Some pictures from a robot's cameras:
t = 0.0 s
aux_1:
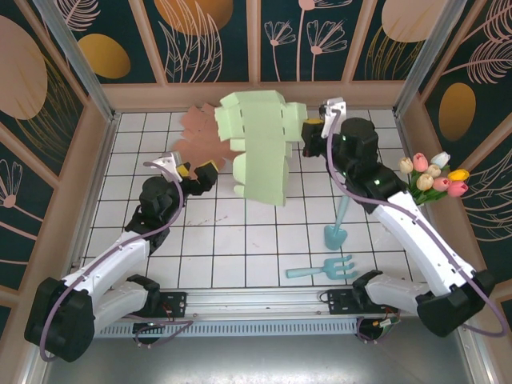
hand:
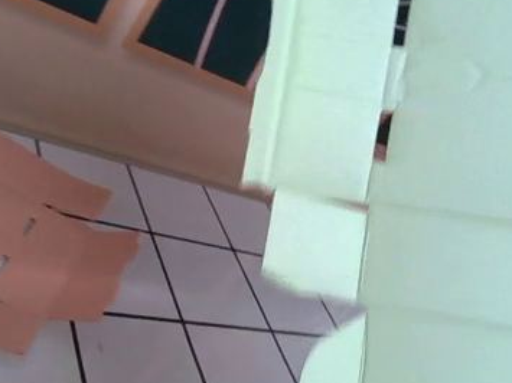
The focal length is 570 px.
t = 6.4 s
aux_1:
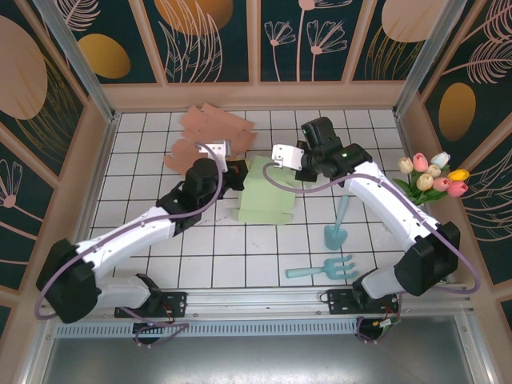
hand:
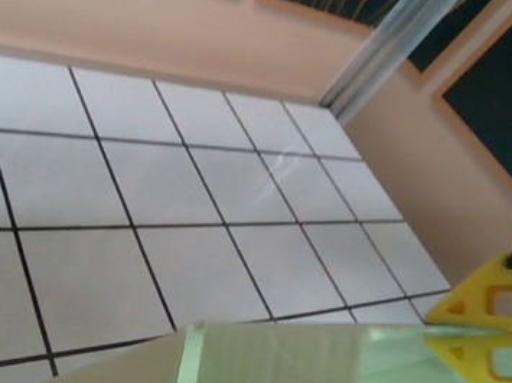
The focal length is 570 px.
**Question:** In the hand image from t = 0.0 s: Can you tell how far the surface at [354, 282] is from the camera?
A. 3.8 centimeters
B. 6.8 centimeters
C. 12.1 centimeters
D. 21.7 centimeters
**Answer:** D

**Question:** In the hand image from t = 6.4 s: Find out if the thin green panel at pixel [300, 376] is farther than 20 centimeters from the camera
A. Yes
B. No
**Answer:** B

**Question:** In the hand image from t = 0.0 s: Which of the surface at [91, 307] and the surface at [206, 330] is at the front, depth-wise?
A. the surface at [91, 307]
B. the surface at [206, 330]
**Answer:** A

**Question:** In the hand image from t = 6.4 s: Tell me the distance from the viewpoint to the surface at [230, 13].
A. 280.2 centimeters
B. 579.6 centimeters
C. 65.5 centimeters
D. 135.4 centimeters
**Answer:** C

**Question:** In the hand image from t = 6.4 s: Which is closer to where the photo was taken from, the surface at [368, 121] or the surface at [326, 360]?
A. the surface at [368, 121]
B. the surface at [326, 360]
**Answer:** B

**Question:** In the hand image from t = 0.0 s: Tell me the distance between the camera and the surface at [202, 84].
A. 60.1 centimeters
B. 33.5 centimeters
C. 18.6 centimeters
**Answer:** A

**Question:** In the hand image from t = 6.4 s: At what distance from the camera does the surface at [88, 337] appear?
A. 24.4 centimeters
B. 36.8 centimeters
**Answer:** B

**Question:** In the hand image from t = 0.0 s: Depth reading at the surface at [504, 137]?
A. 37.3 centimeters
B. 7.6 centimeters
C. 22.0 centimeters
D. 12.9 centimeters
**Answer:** C

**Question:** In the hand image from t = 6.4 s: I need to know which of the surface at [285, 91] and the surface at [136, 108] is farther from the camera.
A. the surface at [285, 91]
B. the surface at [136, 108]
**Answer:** A

